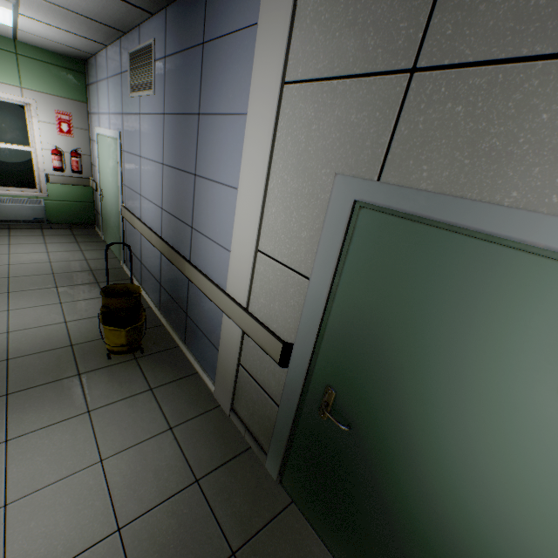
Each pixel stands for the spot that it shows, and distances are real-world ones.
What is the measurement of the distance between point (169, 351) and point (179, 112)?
2.49 m

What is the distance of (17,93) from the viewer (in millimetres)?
5012

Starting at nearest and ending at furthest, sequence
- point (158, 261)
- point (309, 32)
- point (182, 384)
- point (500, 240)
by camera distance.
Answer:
1. point (500, 240)
2. point (309, 32)
3. point (182, 384)
4. point (158, 261)

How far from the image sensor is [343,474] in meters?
1.59

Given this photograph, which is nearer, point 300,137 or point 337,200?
point 337,200

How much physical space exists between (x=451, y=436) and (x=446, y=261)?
704 millimetres

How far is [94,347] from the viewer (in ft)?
9.99

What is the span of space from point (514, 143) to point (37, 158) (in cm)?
749

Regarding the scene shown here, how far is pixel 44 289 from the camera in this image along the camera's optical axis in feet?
12.8

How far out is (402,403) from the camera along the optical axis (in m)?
1.27

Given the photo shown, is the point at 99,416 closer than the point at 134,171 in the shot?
Yes

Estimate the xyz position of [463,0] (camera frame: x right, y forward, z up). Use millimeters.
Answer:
(621, 939, 937)

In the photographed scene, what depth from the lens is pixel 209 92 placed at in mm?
2188

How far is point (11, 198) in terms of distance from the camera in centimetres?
548

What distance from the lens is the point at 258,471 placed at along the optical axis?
84.7 inches

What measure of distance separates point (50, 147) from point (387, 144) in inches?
275

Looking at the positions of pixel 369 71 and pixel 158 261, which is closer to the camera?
pixel 369 71

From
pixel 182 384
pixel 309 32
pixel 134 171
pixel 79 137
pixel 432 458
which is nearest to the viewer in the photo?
pixel 432 458

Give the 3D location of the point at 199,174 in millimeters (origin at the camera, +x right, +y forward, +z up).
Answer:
(-708, 2477, 925)

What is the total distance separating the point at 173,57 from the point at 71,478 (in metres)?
3.48

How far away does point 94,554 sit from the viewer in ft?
5.16

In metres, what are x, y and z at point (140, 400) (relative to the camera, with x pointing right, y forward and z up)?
(-1.26, 2.54, -1.11)

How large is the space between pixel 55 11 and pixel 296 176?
12.8 ft
